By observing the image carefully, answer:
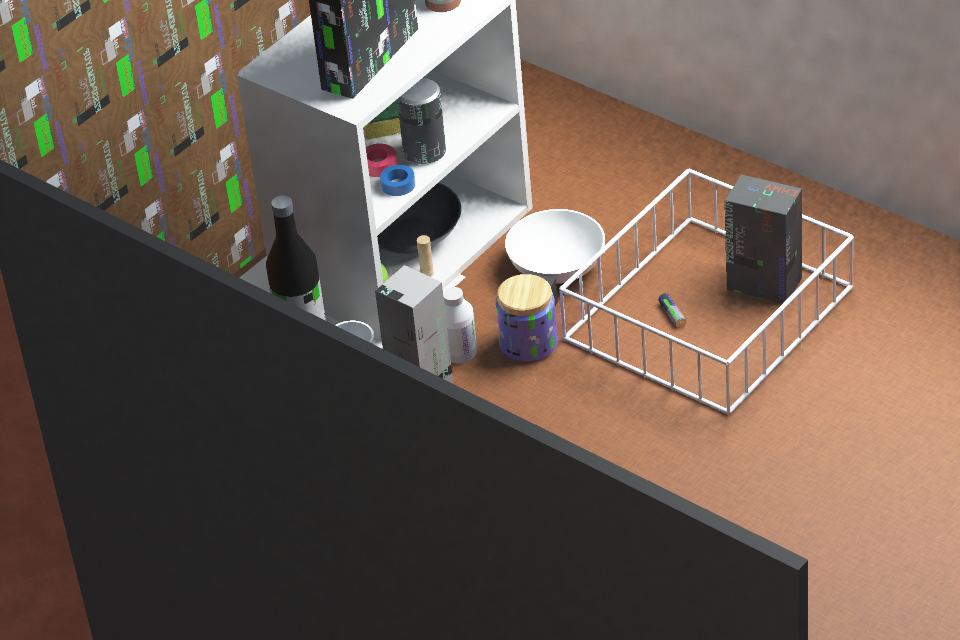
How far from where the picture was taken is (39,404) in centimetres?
421.9

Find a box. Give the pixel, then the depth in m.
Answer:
[763,238], 4.262 m

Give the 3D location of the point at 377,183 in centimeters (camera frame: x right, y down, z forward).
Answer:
(-15.5, -20.7, 427.9)

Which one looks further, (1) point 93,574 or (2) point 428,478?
(1) point 93,574

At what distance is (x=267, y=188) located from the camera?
4.290m

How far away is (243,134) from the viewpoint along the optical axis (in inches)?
193.65

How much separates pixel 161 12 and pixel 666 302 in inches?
38.62

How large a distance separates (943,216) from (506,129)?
696 mm

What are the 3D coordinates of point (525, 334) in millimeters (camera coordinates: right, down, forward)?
(68, 22, 4233)

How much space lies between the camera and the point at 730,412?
4.152 m

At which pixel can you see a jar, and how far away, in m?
(526, 318), 4.215 m

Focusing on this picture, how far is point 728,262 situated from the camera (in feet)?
14.193

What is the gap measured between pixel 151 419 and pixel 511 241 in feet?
2.335

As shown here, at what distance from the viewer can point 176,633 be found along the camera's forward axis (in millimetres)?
4364

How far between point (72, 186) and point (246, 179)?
1.465 ft

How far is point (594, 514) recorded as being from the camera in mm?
3427

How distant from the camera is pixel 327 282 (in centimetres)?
433.7

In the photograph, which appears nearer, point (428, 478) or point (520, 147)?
point (428, 478)

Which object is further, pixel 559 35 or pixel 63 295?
pixel 559 35
